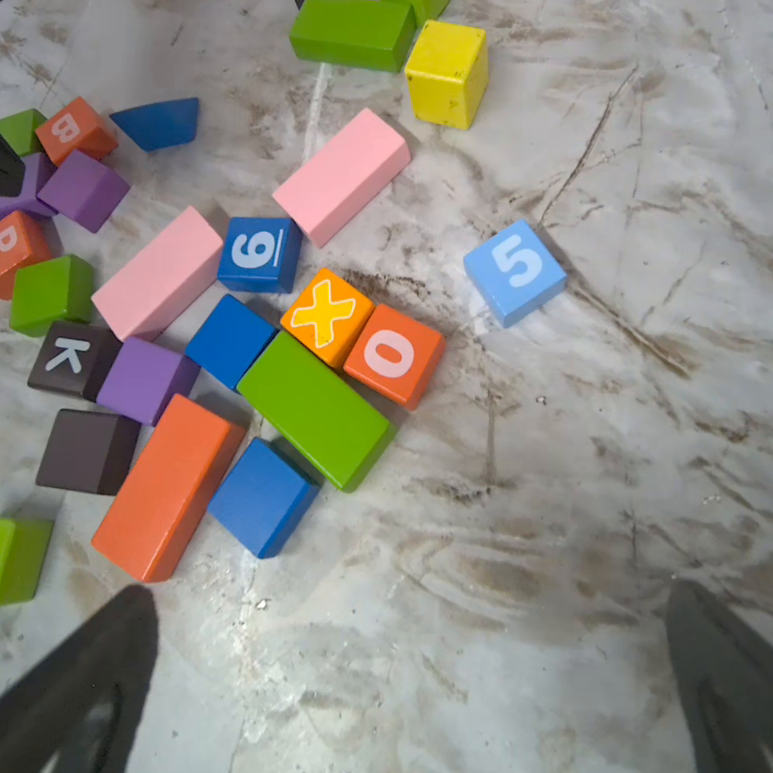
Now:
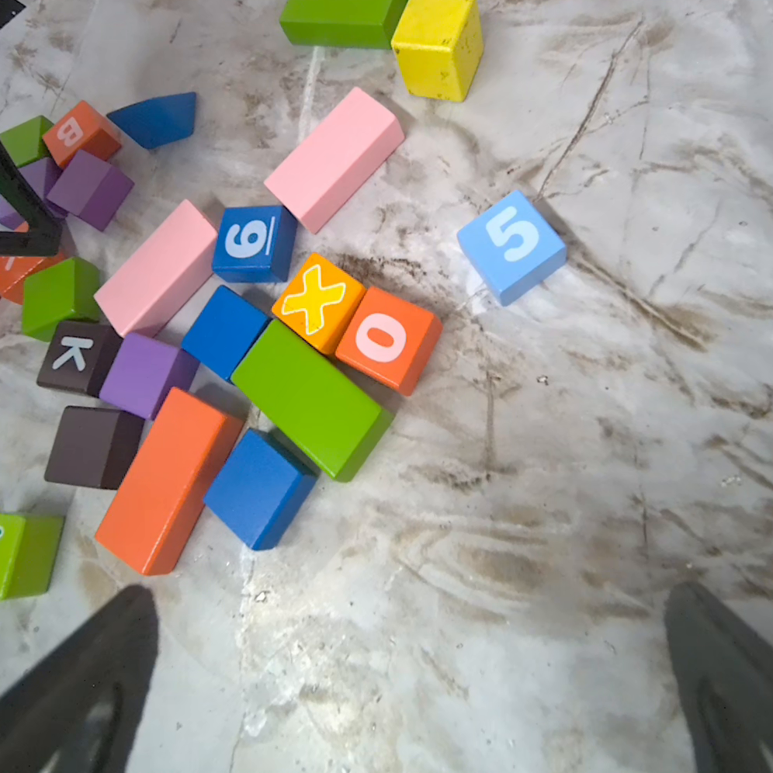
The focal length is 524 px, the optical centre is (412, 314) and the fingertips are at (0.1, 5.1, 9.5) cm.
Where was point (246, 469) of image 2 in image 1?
[251, 477]
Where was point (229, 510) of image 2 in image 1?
[233, 517]
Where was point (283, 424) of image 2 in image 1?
[290, 433]
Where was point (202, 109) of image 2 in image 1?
[204, 115]
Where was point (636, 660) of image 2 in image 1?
[624, 665]
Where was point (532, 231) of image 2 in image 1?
[536, 259]
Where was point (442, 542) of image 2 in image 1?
[444, 552]
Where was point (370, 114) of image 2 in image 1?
[380, 135]
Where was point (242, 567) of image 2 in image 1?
[243, 575]
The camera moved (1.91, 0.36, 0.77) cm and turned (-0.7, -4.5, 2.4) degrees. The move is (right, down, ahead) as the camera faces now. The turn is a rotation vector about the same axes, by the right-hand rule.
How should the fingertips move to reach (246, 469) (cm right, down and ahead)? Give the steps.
Match in image 1: (251, 477)
Lens distortion: small
Without the rotation = (251, 477) rotated by (0.7, 4.5, -2.4) degrees = (302, 472)
Shift in x = 302 - 246 = 56 px
Pixels from centre = 302 - 412 = -110 px
Depth = (focal length * move right - pixels from centre * move ahead) / shift = (524 * 1.91 - (-110) * 0.77) / 56 = (1000.84 - (-84.7)) / 56 = 1085.54 / 56 = 19.4 cm
Right of the camera: about -6.1 cm
Down from the camera: about 5.3 cm
From the fingertips = (right, down, depth) - fingertips = (-6.1, 5.3, 19.4) - (0.1, 5.1, 9.5) = (-6.2, 0.2, 9.9) cm
Would the fingertips close on that exact spot? no
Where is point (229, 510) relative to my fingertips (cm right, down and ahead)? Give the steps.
Match in image 1: (233, 517)
Lens distortion: small
Without the rotation = (233, 517) rotated by (0.7, 4.5, -2.4) degrees = (287, 511)
Shift in x = 287 - 229 = 58 px
Pixels from centre = 287 - 412 = -125 px
Depth = (focal length * move right - pixels from centre * move ahead) / shift = (524 * 1.91 - (-125) * 0.77) / 58 = (1000.84 - (-96.25)) / 58 = 1097.09 / 58 = 18.9 cm
Right of the camera: about -6.7 cm
Down from the camera: about 6.6 cm
From the fingertips = (right, down, depth) - fingertips = (-6.7, 6.6, 18.9) - (0.1, 5.1, 9.5) = (-6.8, 1.5, 9.4) cm
Would the fingertips close on that exact spot? no
